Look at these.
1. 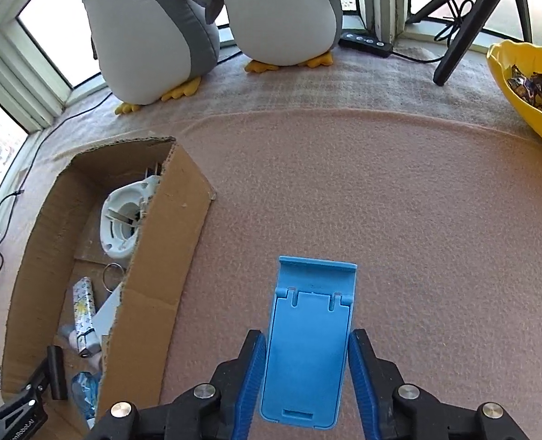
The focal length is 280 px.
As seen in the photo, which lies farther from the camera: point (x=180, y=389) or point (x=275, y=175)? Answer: point (x=275, y=175)
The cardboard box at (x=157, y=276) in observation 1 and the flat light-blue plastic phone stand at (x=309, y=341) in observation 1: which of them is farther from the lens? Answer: the cardboard box
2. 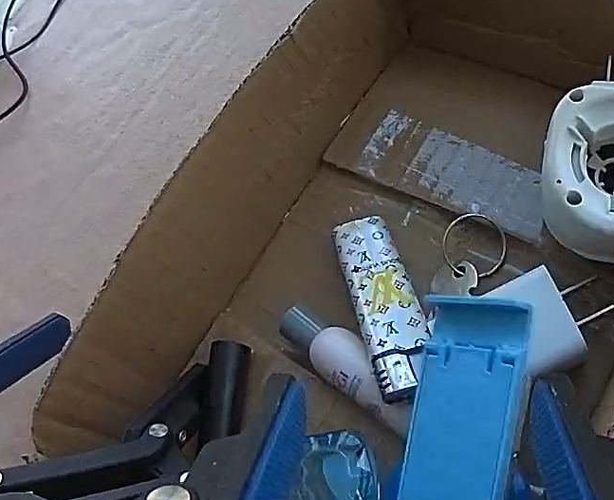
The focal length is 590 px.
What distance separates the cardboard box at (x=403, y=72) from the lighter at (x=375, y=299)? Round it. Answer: 0.12 meters
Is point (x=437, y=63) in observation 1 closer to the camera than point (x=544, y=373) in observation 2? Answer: no
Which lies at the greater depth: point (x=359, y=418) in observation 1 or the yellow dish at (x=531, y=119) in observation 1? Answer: the yellow dish at (x=531, y=119) in observation 1
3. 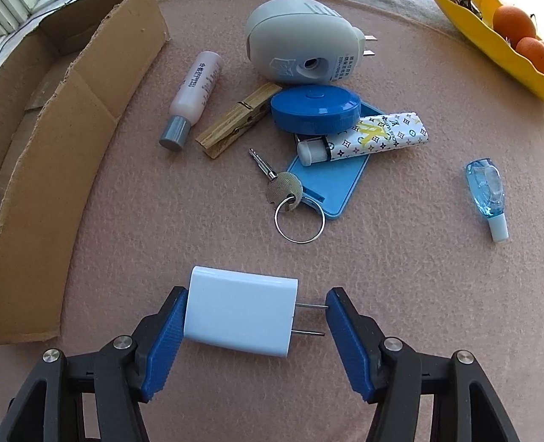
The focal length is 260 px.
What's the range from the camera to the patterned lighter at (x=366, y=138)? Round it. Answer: 0.13 meters
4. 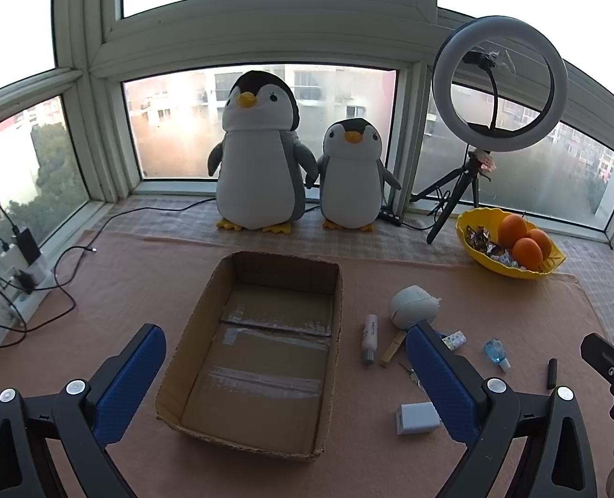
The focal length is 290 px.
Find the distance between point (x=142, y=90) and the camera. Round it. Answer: 0.53 meters
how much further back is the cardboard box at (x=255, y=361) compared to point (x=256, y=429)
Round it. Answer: 0.07 meters
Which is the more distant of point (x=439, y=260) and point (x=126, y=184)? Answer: point (x=126, y=184)
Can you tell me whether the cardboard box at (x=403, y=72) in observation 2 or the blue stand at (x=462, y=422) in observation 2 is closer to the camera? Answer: the blue stand
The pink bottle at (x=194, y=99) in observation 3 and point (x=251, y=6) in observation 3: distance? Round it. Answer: 0.14 meters
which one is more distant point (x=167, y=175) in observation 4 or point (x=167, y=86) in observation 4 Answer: point (x=167, y=175) in observation 4
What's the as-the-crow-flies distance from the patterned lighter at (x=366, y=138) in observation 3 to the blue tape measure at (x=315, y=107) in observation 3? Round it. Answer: 0.03 meters
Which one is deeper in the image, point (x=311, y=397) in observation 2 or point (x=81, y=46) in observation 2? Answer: point (x=81, y=46) in observation 2
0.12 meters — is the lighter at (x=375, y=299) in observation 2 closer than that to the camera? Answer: no
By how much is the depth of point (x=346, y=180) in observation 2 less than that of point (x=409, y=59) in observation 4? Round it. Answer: 0.15 meters
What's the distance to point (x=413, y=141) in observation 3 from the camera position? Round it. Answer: 0.13 meters
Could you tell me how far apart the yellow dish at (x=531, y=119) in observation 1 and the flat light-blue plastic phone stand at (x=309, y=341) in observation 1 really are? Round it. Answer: 0.25 meters
